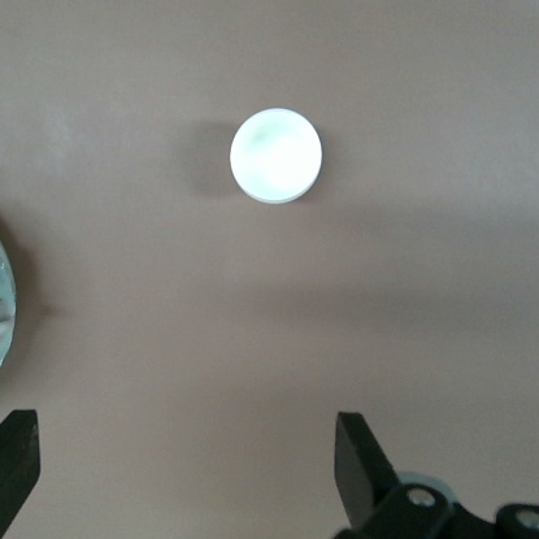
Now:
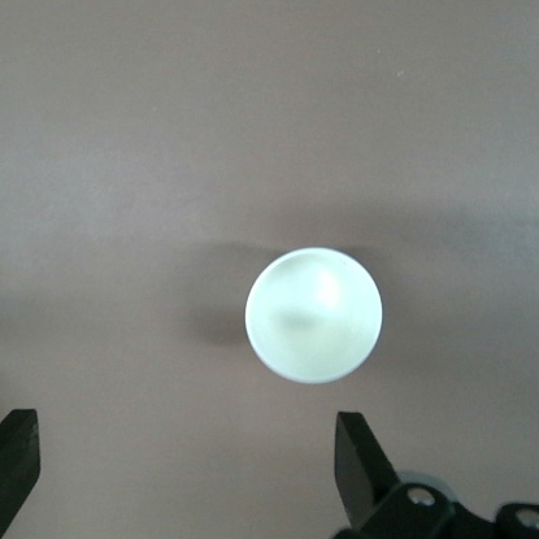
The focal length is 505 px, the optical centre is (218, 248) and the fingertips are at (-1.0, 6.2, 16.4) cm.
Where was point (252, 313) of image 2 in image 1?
[234, 154]
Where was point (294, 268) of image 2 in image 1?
[263, 126]
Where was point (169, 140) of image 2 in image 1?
[174, 42]
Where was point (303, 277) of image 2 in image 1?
[269, 135]
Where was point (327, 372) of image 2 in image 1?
[287, 195]
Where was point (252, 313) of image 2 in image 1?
[235, 154]
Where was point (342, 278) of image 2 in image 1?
[296, 135]
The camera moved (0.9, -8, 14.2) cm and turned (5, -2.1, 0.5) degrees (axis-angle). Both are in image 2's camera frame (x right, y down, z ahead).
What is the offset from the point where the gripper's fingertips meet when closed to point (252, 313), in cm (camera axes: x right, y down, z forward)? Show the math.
In image 1: (234, 154)
Lens distortion: small
Corrected for the turn = (234, 154) rotated by (-5, 2.1, -0.5) degrees = (252, 199)
Parallax in y = 199 - 313 = -114 px
Pixels from centre = 199 - 248 = -49 px
Depth = (focal length * move down - pixels from centre * move ahead) / parallax = (505 * (-8) - (-49) * 14.2) / (-114) = (-4040 - (-695.8)) / (-114) = -3344.2 / (-114) = 29.3 cm
Right of the camera = (x - centre x) * depth / focal length = (252 - 218) * 29.3 / 505 = 2.0 cm
Down from the camera = (y - centre y) * depth / focal length = (313 - 248) * 29.3 / 505 = 3.8 cm
Offset = (right, down, depth) - fingertips = (2.0, 3.8, 29.3) - (-1.0, 6.2, 16.4) = (3.0, -2.4, 12.9) cm
Is that point where the fingertips would close? no
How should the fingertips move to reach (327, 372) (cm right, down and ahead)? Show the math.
In image 1: (287, 195)
Lens distortion: small
Corrected for the turn = (287, 195) rotated by (-5, 2.1, -0.5) degrees = (305, 238)
Parallax in y = 238 - 372 = -134 px
Pixels from centre = 238 - 248 = -10 px
Depth = (focal length * move down - pixels from centre * move ahead) / parallax = (505 * (-8) - (-10) * 14.2) / (-134) = (-4040 - (-142)) / (-134) = -3898 / (-134) = 29.1 cm
Right of the camera = (x - centre x) * depth / focal length = (327 - 218) * 29.1 / 505 = 6.3 cm
Down from the camera = (y - centre y) * depth / focal length = (372 - 248) * 29.1 / 505 = 7.1 cm
Offset = (right, down, depth) - fingertips = (6.3, 7.1, 29.1) - (-1.0, 6.2, 16.4) = (7.3, 0.9, 12.7) cm
Is that point where the fingertips would close? no
